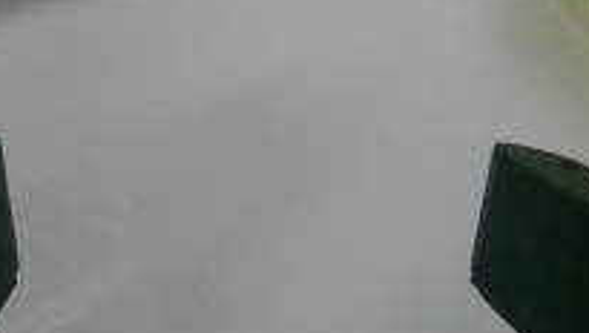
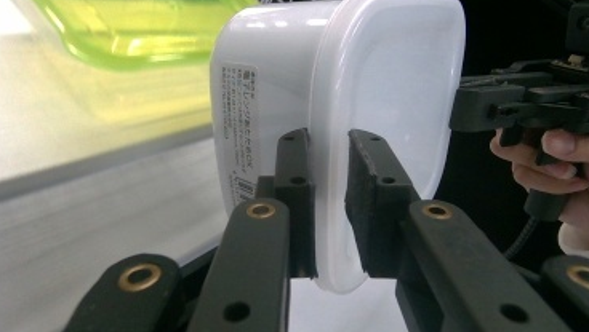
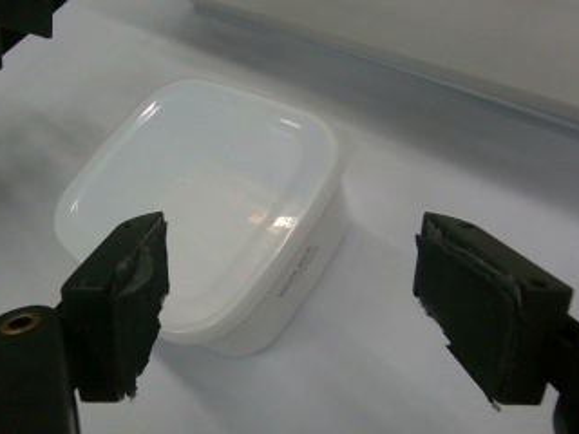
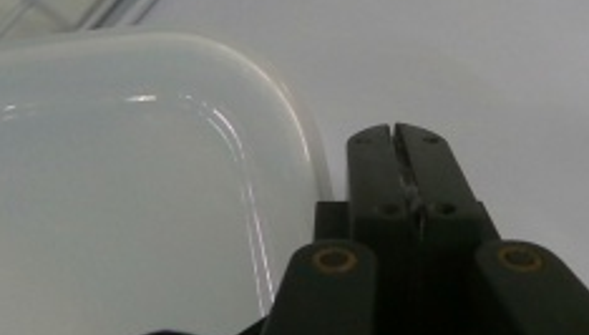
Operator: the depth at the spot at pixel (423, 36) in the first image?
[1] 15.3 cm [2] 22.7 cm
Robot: [2] 22.7 cm
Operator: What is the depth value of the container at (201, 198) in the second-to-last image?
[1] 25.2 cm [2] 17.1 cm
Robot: [2] 17.1 cm
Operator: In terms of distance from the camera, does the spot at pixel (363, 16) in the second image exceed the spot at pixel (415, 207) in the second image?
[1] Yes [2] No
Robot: [1] Yes
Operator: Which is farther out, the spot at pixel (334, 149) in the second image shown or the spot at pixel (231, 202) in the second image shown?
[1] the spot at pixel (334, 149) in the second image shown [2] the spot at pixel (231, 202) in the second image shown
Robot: [2] the spot at pixel (231, 202) in the second image shown
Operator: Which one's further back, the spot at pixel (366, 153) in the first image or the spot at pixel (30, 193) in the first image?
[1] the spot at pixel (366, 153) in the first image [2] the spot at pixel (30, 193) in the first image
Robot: [1] the spot at pixel (366, 153) in the first image
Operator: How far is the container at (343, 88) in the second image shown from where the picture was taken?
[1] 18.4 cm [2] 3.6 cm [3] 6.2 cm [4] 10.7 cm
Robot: [4] 10.7 cm
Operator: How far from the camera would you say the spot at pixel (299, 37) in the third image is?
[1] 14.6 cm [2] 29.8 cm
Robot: [2] 29.8 cm
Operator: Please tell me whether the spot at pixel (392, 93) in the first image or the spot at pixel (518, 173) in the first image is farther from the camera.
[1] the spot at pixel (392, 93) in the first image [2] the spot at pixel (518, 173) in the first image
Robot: [1] the spot at pixel (392, 93) in the first image
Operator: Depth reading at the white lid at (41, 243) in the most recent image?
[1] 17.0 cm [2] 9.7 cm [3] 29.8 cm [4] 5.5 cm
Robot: [1] 17.0 cm
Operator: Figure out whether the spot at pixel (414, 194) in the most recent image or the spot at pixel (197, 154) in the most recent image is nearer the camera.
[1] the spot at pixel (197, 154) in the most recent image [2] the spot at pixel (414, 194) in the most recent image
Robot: [2] the spot at pixel (414, 194) in the most recent image
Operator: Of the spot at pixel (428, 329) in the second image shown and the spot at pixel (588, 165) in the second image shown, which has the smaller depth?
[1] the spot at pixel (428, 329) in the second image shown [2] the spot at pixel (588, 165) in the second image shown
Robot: [1] the spot at pixel (428, 329) in the second image shown
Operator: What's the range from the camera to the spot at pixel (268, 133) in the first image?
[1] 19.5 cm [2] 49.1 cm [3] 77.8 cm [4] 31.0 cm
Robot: [1] 19.5 cm
